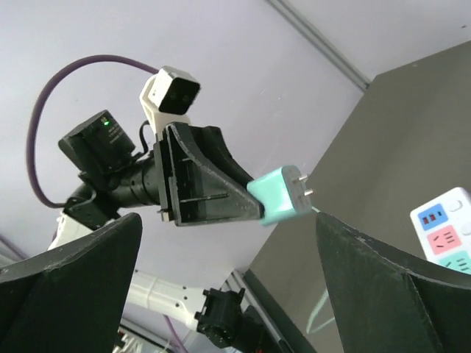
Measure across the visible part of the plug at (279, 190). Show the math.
True size: about 4.0 cm
Opposite edges: (274, 170), (288, 218)
Apparent size = sqrt((288 - 274)^2 + (218 - 170)^2) = 50 px
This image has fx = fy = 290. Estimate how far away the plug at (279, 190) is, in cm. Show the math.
Distance from the camera = focal length * true size / apparent size = 290 * 4.0 / 50 = 23.2 cm
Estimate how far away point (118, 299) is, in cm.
11.8
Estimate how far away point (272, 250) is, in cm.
78.1
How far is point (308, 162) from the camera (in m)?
0.935
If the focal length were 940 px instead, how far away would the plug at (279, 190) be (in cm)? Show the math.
Distance from the camera = focal length * true size / apparent size = 940 * 4.0 / 50 = 75.2 cm
